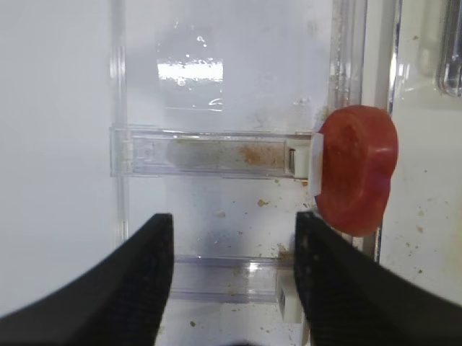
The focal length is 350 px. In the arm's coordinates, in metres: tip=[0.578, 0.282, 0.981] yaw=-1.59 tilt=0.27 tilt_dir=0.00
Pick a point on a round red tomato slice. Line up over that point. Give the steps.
Round red tomato slice: pixel (359, 155)
Where the gripper would land: (232, 171)
Error right in the picture ≈ 0.074 m
Error up in the picture ≈ 0.019 m
Picture right, in the arm's axes = (cos(yaw), sin(yaw)) = (cos(-1.59), sin(-1.59)) = (-0.019, -1.000)
Picture up, in the arm's axes = (-sin(yaw), cos(yaw)) = (1.000, -0.019)
Move = error right × picture right + error up × picture up = 0.074 × (-0.019, -1.000) + 0.019 × (1.000, -0.019) = (0.018, -0.074) m
New position = tip + move = (0.578, 0.282) + (0.018, -0.074) = (0.596, 0.208) m
Length of the move = √(0.018² + (-0.074)²) = 0.076 m
Already lined up (within 0.02 m)? 0.076 ≥ 0.02, so no
